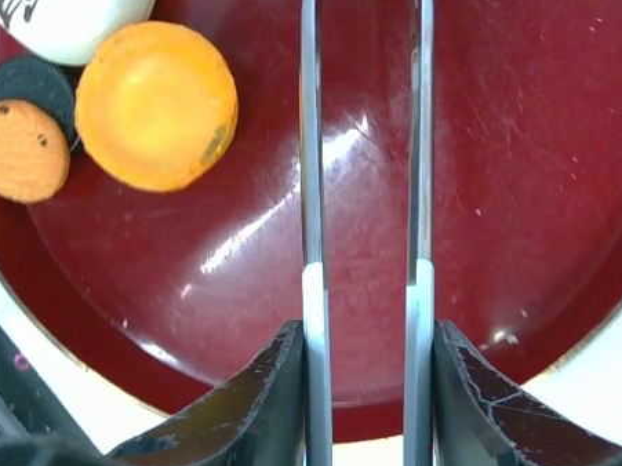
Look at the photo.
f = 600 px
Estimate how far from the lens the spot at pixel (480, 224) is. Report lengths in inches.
Roughly 9.2 inches.
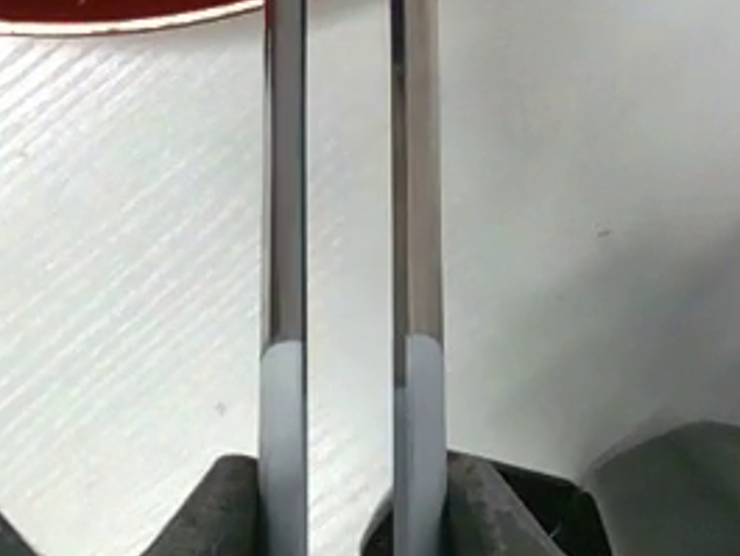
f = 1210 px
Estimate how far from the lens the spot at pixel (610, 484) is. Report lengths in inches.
Roughly 10.0 inches.
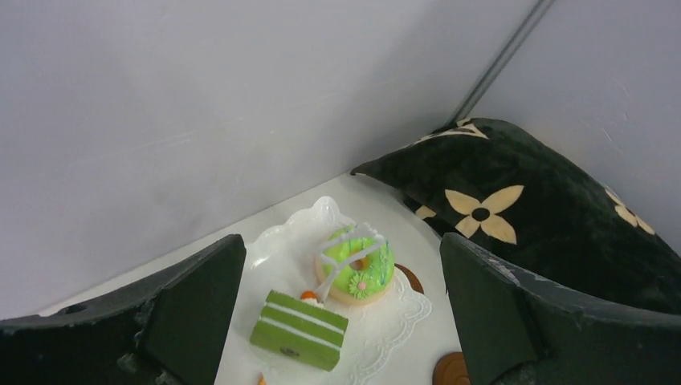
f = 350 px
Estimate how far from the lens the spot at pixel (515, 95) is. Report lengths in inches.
Roughly 31.6 inches.
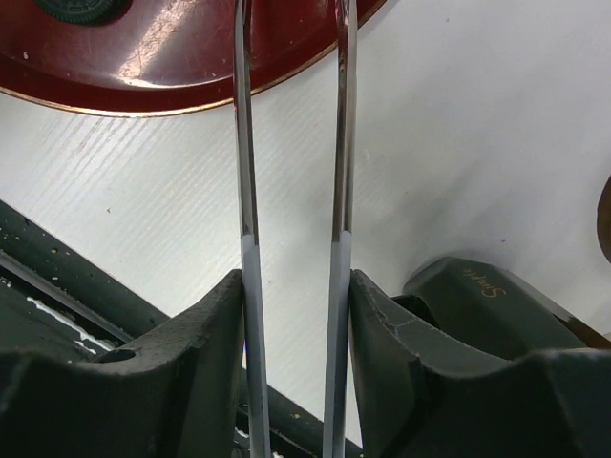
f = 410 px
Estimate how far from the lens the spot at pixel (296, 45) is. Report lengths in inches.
Roughly 7.9 inches.
